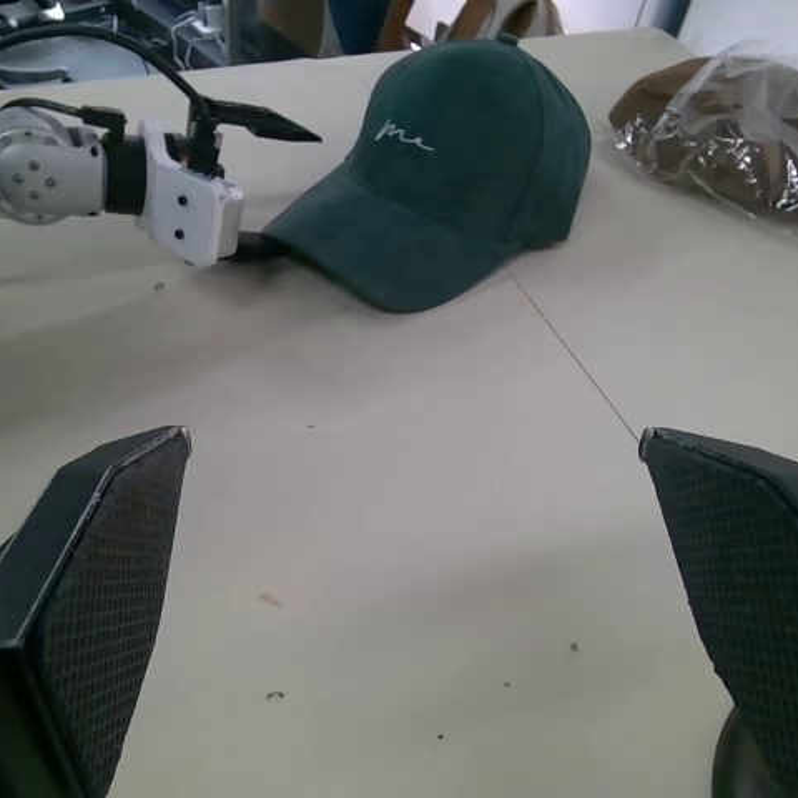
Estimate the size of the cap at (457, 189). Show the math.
True span ≈ 15.3 cm
Endpoints: (364, 118), (532, 246)
Span in pixels = √((532 − 364)² + (246 − 118)²) = 211 px
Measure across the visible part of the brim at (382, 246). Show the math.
True span ≈ 14.0 cm
Endpoints: (289, 206), (471, 285)
Span in pixels = √((471 − 289)² + (285 − 206)²) = 198 px
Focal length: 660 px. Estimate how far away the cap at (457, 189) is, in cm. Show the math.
Distance from the camera = focal length × true span ÷ span in pixels = 660 × 15.3 ÷ 211 = 47.9 cm
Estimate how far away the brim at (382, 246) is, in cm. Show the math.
Distance from the camera = focal length × true span ÷ span in pixels = 660 × 14.0 ÷ 198 = 46.7 cm
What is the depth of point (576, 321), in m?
0.440
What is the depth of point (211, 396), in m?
0.381
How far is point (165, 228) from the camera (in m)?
0.380
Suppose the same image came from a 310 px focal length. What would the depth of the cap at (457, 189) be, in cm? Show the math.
Distance from the camera = focal length × true span ÷ span in pixels = 310 × 15.3 ÷ 211 = 22.5 cm
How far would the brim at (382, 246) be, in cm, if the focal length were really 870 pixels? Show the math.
Distance from the camera = focal length × true span ÷ span in pixels = 870 × 14.0 ÷ 198 = 61.5 cm
